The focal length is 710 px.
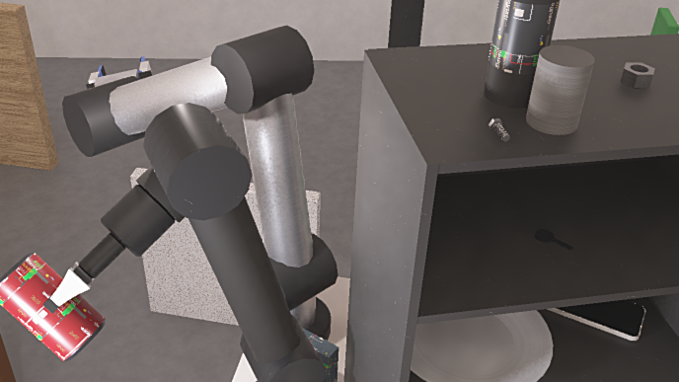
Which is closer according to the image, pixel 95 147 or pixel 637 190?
pixel 637 190

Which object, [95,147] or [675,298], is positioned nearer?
[675,298]

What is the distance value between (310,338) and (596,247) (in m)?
0.502

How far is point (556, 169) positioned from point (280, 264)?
0.462 m

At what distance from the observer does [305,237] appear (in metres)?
1.172

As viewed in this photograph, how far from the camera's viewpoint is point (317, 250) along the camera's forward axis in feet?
3.981

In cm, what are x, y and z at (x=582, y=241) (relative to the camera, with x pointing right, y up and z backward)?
(30.7, -6.3, -89.8)

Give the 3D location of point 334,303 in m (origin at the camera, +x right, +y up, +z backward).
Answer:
(-0.011, -0.217, -1.372)

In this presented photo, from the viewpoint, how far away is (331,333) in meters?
1.309

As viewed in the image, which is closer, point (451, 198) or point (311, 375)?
point (451, 198)

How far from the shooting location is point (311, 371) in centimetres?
104.2

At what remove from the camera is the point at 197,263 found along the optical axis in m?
2.449

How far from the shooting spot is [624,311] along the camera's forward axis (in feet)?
3.518

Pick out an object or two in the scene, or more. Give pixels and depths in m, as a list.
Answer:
- can (30,309): 0.797 m
- cylinder (559,89): 0.689 m
- bolt (498,128): 0.704 m
- nut (638,75): 0.801 m

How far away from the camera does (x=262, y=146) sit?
3.550 ft

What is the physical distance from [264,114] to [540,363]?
0.528 metres

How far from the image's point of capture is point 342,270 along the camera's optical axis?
112.64 inches

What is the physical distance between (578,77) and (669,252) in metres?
0.331
